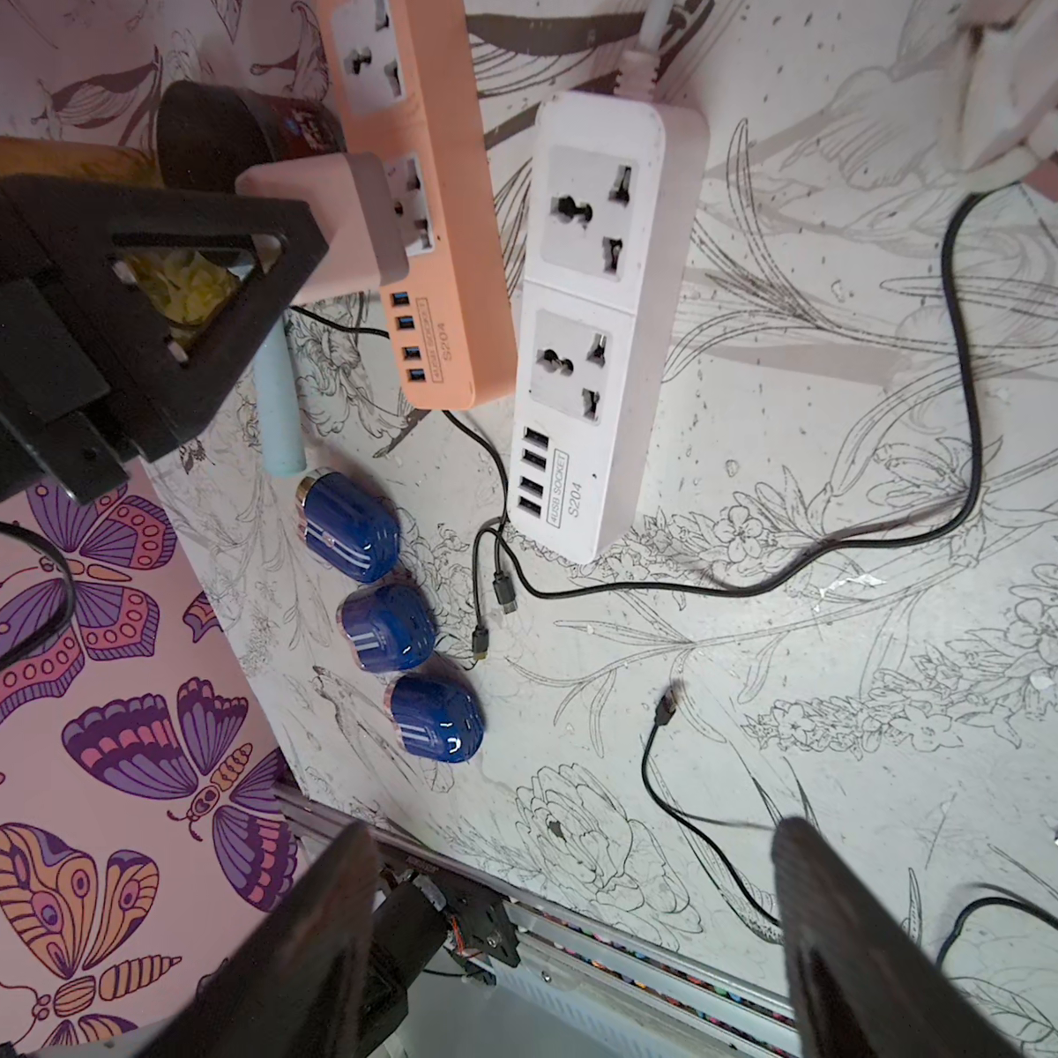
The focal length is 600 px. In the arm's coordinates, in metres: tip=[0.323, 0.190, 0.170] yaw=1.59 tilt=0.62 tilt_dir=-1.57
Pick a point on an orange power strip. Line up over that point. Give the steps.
Orange power strip: pixel (403, 85)
Going straight down, the gripper lands at: (838, 497)
Error right in the picture: about -0.168 m
Error up in the picture: about 0.125 m
Picture right, in the arm's axes = (cos(yaw), sin(yaw)) = (cos(1.59), sin(1.59)) = (-0.019, 1.000)
Picture up, in the arm's axes = (-sin(yaw), cos(yaw)) = (-1.000, -0.019)
Move = error right * picture right + error up * picture up = -0.168 * (-0.019, 1.000) + 0.125 * (-1.000, -0.019) = (-0.122, -0.170) m
Goal = tip + move = (0.323, 0.190) + (-0.122, -0.170) = (0.201, 0.020) m
Length of the move = sqrt((-0.122)^2 + (-0.170)^2) = 0.209 m
Lined up to begin with (within 0.02 m)? 0.209 >= 0.02, so no
